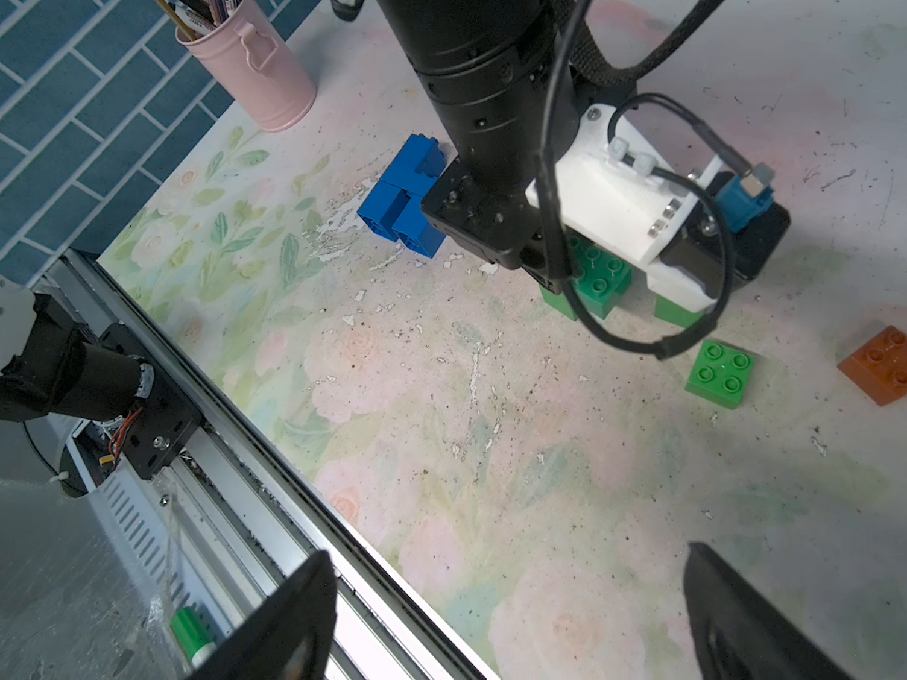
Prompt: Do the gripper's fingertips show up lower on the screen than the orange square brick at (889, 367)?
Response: yes

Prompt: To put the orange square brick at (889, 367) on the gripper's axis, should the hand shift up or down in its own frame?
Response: down

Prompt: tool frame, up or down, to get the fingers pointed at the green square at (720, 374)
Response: down

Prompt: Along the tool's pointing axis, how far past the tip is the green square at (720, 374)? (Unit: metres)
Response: 0.162 m

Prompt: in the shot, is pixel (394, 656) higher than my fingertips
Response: no

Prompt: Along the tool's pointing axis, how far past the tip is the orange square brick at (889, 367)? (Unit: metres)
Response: 0.143 m

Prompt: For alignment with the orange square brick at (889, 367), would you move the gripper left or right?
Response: right

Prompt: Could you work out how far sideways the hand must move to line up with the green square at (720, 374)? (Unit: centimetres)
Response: 14.1 cm right

